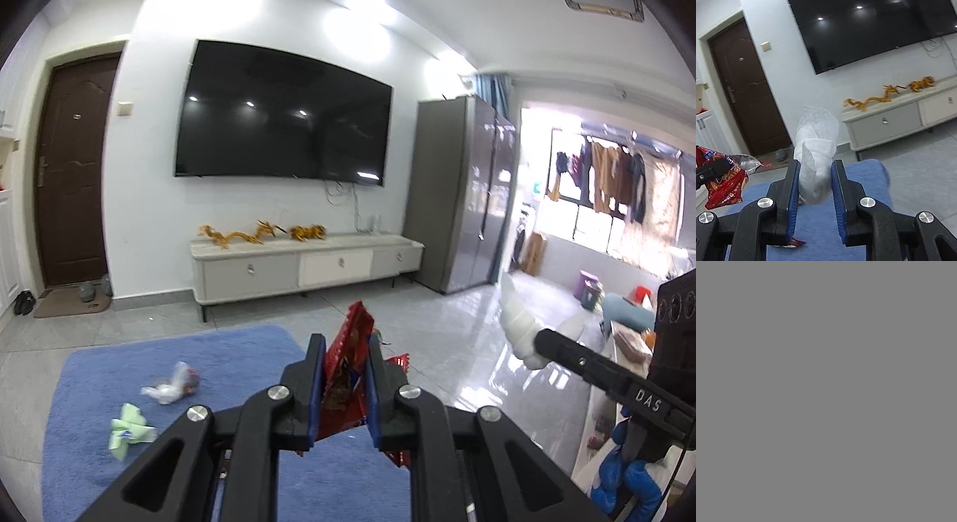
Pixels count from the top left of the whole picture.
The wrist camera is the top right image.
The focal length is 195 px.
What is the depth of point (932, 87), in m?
1.47
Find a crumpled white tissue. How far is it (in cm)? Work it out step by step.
Location: (816, 146)
Endpoints: (794, 153), (833, 158)
Size in pixels = √((833 - 794)² + (158 - 153)²) = 39 px
Actual size ≈ 2.8 cm
Depth = focal length · actual size / size in pixels = 195 · 2.8 / 39 = 14.0 cm
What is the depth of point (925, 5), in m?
1.37
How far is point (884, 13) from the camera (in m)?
1.47
